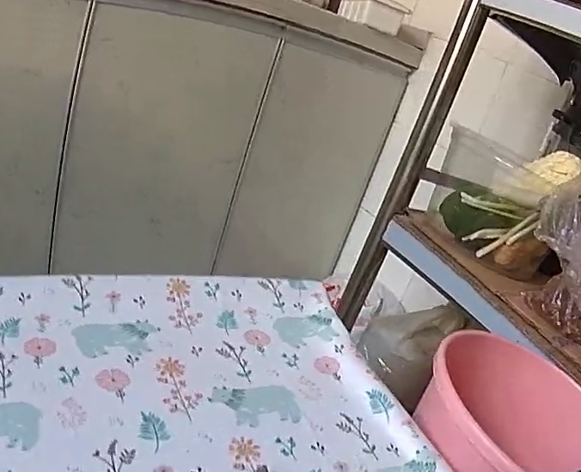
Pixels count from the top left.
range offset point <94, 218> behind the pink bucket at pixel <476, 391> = 54.4 centimeters.
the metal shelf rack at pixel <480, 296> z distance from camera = 65.0 centimeters.
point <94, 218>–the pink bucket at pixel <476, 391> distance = 83.0 centimeters.
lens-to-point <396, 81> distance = 129.0 centimeters.
